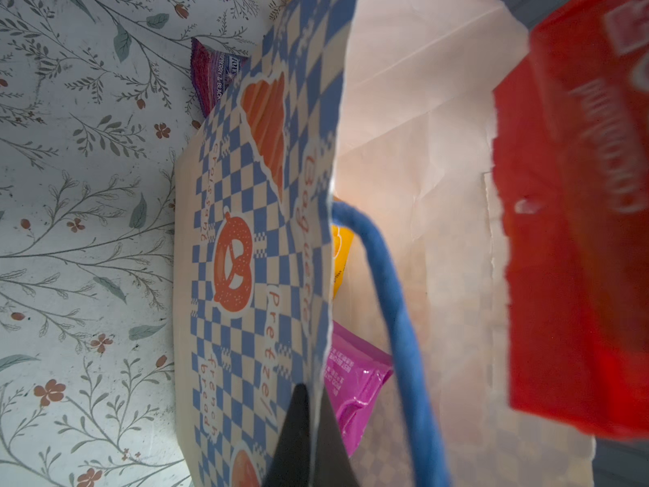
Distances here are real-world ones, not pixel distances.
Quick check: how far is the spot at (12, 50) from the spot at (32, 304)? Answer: approx. 21.2 centimeters
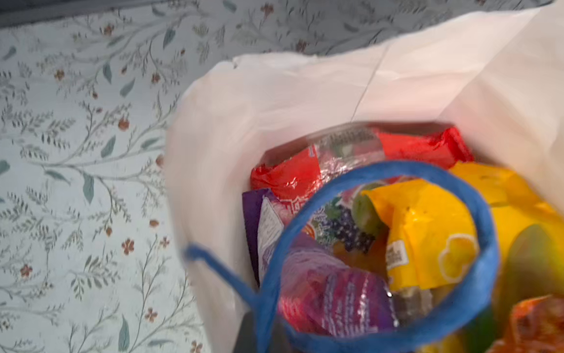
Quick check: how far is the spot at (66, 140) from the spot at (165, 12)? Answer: approx. 22.1 centimeters
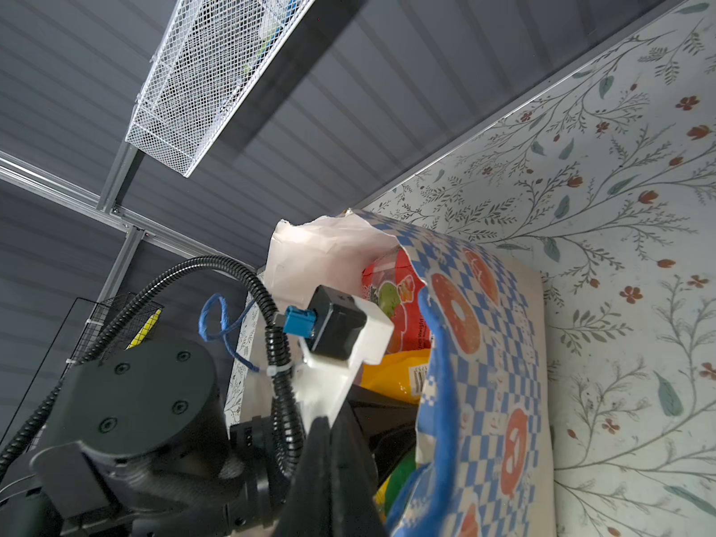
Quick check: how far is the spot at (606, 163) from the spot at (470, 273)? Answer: approx. 29.9 centimeters
